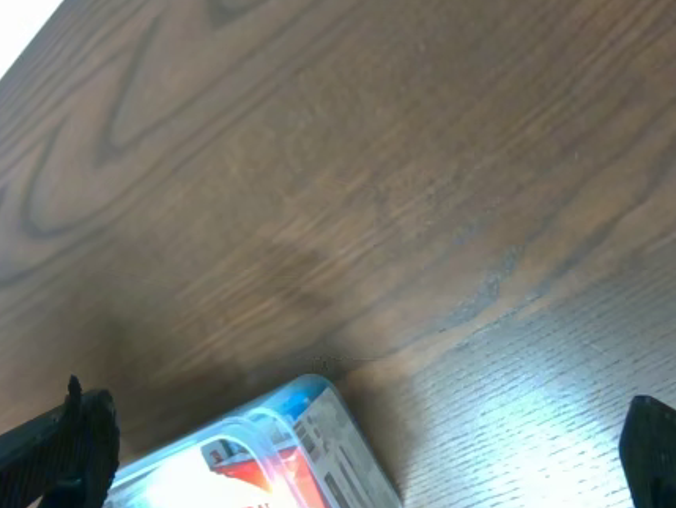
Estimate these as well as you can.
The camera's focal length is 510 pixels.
(1) How much larger is the depth of pixel (134, 317) than that of pixel (224, 108)?
Solution: 6 centimeters
(2) Which object has the greater depth, pixel (393, 355) or pixel (63, 335)?
Solution: pixel (63, 335)
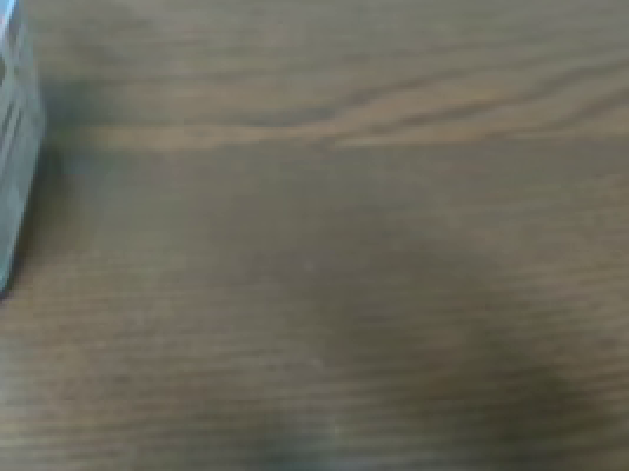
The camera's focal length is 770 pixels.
(3) Which object has the greater depth, pixel (330, 97) or pixel (276, 288)?
Solution: pixel (330, 97)
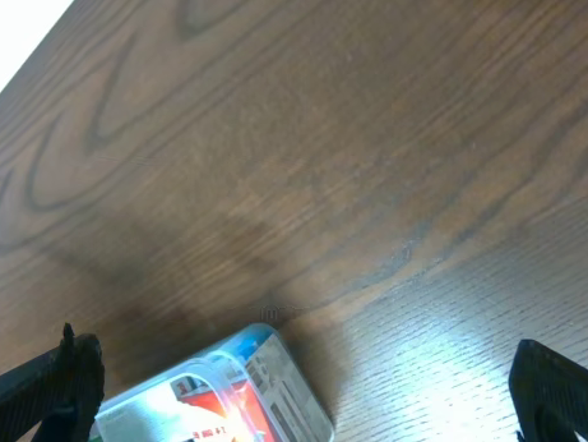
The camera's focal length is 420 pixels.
(4) Which object has the greater depth, pixel (212, 427) or pixel (494, 113)?
Solution: pixel (212, 427)
